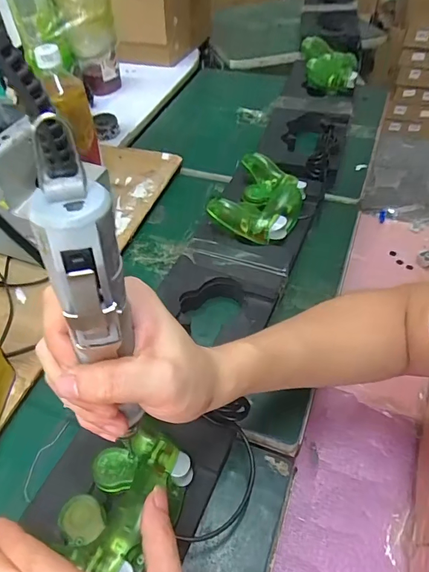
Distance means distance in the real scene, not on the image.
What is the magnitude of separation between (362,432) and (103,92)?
824mm

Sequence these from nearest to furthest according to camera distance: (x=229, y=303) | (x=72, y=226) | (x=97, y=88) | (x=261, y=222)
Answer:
(x=72, y=226) < (x=229, y=303) < (x=261, y=222) < (x=97, y=88)

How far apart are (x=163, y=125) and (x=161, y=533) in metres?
0.752

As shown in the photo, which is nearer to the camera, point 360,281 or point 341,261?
point 341,261

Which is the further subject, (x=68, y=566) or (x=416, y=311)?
(x=416, y=311)

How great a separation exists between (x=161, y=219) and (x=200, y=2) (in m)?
0.708

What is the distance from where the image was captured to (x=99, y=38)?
25.24 inches

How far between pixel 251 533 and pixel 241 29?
1.269 metres

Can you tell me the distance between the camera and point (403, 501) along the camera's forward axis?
0.428 meters

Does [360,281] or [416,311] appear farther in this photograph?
[360,281]

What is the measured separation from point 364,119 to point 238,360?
671 mm

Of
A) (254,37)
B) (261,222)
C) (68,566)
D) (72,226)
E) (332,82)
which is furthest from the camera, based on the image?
(254,37)

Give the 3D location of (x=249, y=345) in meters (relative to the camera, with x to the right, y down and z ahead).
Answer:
(0.024, 0.044, 0.291)

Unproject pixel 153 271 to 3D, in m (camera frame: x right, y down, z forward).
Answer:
(-0.081, -0.017, 0.533)

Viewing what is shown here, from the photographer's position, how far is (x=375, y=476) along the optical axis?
0.447 metres

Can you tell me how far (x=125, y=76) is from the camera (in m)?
0.988

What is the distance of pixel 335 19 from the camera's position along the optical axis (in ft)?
3.881

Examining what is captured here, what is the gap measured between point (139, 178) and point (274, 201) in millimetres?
233

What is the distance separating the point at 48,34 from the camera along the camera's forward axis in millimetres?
601

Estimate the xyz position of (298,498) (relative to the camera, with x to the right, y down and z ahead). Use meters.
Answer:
(0.091, 0.233, 0.429)

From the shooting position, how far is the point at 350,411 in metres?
0.500

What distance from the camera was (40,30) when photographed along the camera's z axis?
59.3 cm

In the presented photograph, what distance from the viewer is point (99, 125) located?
0.748m
